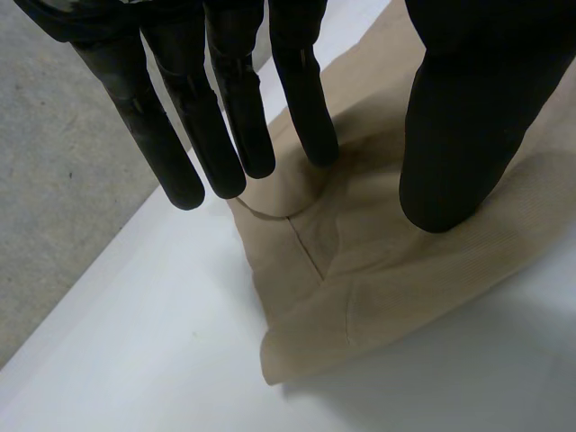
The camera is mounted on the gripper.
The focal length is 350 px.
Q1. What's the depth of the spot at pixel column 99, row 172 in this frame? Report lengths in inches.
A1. ~20.2 in.

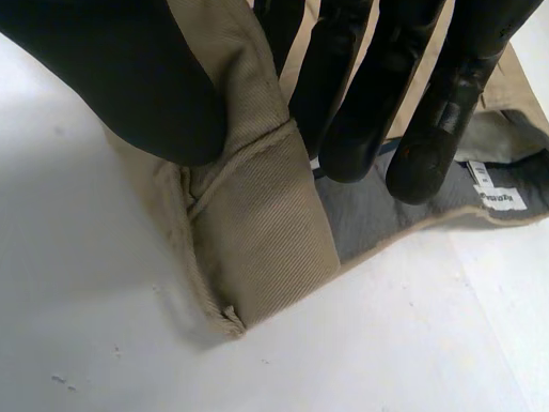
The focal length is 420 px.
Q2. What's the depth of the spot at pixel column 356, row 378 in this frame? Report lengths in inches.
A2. ~6.8 in.

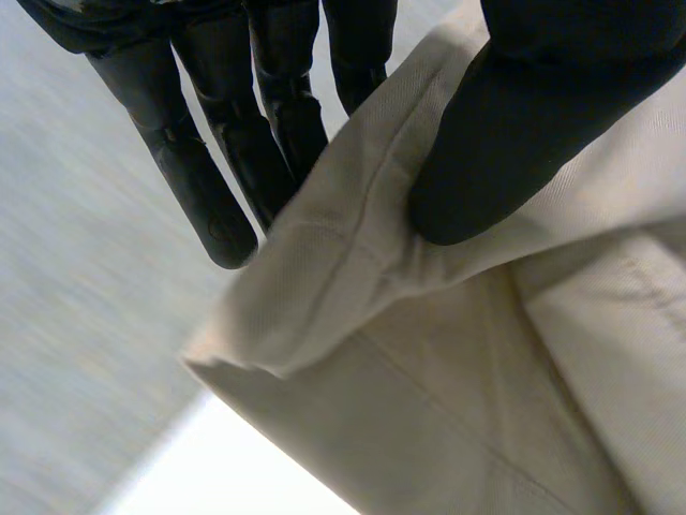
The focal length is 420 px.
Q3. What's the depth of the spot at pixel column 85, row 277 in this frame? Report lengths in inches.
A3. ~22.1 in.

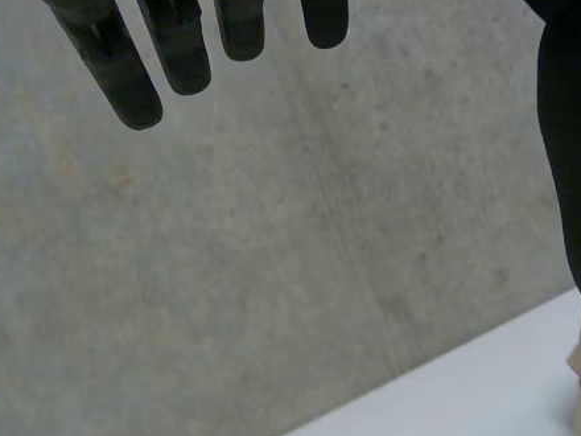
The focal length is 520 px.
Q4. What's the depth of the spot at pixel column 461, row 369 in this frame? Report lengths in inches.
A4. ~27.7 in.

